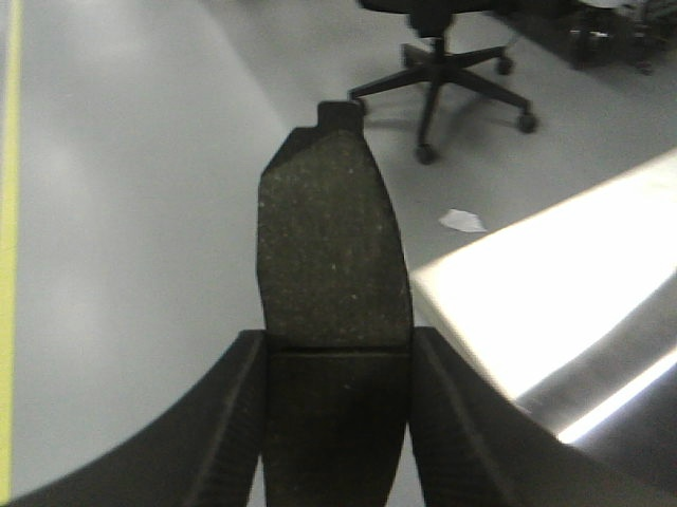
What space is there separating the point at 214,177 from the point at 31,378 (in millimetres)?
778

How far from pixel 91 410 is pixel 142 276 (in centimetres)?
39.0

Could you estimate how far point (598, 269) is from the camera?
1.157ft

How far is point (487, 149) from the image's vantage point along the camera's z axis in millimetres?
1669

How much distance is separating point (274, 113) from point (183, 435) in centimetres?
195.7

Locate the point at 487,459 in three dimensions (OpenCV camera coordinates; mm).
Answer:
(20, 29, 69)

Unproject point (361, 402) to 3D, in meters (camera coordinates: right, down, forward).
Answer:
(0.006, 0.039, 0.121)

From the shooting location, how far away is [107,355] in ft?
4.22

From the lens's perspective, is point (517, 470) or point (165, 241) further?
point (165, 241)

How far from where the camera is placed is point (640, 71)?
1.87 metres

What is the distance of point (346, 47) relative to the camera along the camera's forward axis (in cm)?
226.8

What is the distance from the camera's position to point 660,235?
365 millimetres

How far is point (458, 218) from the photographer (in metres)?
1.47

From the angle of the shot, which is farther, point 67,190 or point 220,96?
point 220,96

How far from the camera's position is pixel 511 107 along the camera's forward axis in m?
1.82

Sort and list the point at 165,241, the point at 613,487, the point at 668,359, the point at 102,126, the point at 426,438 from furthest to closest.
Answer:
the point at 102,126 → the point at 165,241 → the point at 668,359 → the point at 426,438 → the point at 613,487

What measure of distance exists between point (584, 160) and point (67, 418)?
154.1 cm

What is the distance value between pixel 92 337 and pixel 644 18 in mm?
2039

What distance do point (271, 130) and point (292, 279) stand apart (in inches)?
71.69

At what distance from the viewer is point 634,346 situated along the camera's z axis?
1.025 ft

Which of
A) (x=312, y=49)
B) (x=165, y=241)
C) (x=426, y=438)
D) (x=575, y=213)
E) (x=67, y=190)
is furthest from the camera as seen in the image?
(x=312, y=49)

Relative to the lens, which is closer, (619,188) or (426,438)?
(426,438)

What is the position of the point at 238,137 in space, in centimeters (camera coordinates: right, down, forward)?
(-35.0, -35.1, 187.0)
